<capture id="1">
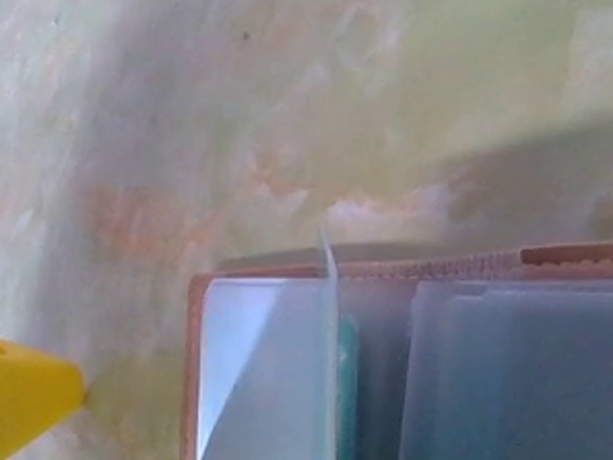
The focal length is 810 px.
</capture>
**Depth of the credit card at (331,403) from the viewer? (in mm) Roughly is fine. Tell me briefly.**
133 mm from the camera.

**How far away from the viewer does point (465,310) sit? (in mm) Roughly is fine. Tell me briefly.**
Around 122 mm.

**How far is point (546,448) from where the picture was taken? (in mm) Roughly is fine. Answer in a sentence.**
It's 106 mm away.

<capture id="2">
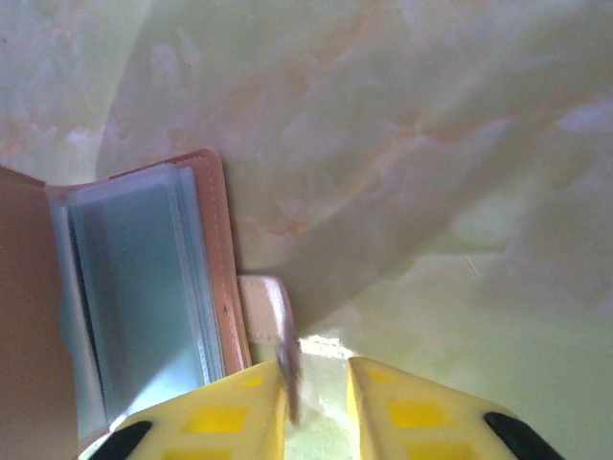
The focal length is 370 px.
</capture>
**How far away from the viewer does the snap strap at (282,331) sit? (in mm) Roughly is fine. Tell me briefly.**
About 115 mm.

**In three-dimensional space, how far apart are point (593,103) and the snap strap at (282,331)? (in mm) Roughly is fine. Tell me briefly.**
95 mm or so.

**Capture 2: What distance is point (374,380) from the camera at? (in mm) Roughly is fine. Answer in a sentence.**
That's 77 mm.

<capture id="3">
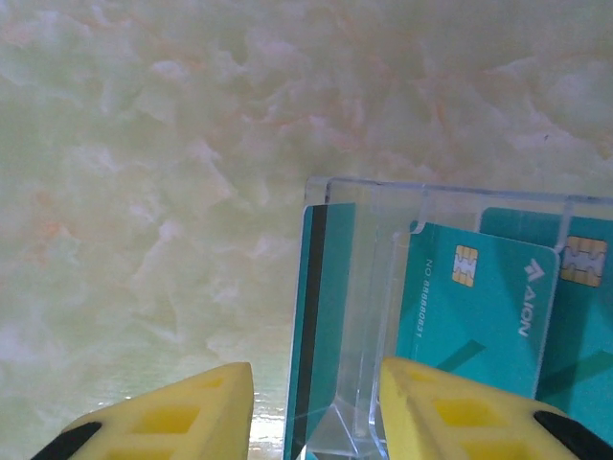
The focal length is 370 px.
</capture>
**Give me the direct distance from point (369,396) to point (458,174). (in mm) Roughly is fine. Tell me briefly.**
Looks like 105 mm.

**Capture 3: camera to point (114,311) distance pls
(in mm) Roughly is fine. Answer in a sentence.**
I'd say 158 mm.

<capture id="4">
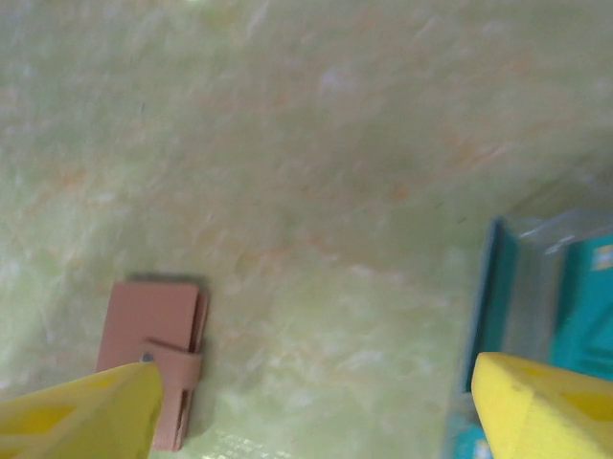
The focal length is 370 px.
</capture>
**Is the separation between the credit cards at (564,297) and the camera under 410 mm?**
Yes

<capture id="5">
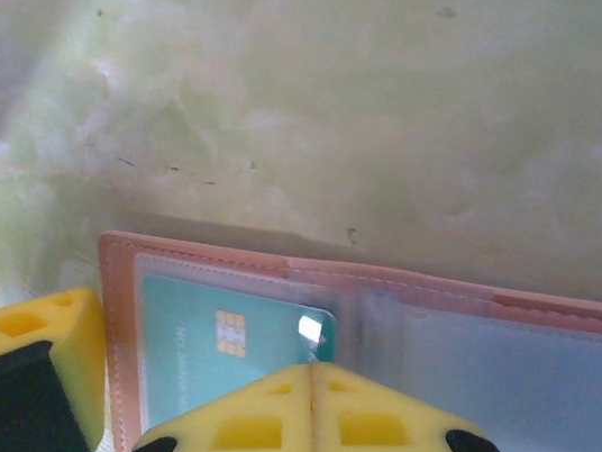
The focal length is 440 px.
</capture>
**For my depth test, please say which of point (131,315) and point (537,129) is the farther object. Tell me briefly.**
point (131,315)

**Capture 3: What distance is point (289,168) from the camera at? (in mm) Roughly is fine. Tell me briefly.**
Somewhere near 152 mm.

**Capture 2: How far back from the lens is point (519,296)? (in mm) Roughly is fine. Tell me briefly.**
Looks like 82 mm.

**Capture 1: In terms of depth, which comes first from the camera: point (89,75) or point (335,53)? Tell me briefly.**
Closer: point (335,53)

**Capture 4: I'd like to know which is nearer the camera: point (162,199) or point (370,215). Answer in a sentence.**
Point (370,215) is closer to the camera.

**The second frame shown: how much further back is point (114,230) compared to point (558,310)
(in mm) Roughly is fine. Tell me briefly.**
50 mm.

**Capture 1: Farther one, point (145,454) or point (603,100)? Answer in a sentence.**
Point (145,454) is further away.

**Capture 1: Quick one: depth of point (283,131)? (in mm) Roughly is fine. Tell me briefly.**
Estimated at 186 mm.

